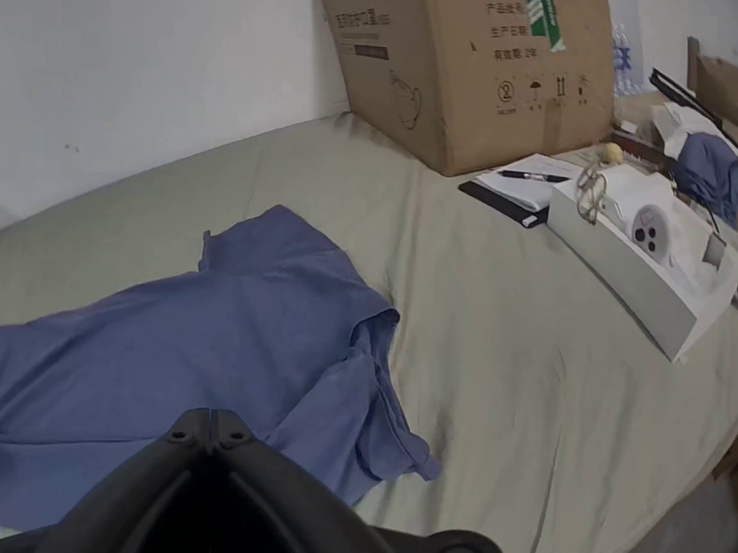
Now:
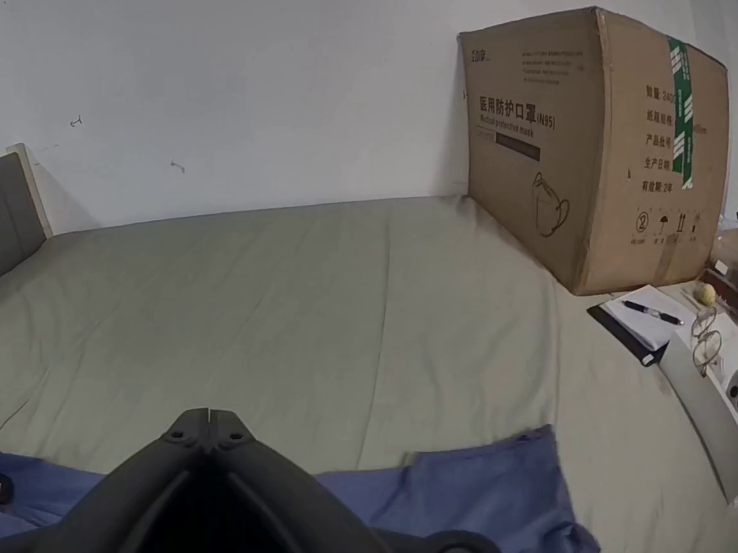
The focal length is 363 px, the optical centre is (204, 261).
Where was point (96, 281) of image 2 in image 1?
[13, 266]
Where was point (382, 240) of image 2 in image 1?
[254, 168]
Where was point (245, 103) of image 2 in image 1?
[117, 75]
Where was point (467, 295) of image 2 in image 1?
[326, 196]
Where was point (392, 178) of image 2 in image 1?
[270, 111]
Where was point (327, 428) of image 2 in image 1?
[178, 332]
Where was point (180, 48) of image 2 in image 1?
[49, 40]
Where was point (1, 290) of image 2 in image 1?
out of view
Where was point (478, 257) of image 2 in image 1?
[345, 161]
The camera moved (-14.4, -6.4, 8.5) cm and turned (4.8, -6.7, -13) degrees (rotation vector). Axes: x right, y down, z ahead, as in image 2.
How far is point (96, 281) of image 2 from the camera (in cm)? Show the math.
Same point in image 1: (13, 266)
Lens distortion: too large to triangulate
Depth ≈ 86.0 cm
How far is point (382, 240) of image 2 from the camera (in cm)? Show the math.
Same point in image 1: (254, 168)
Lens distortion: too large to triangulate
Depth ≈ 76.3 cm
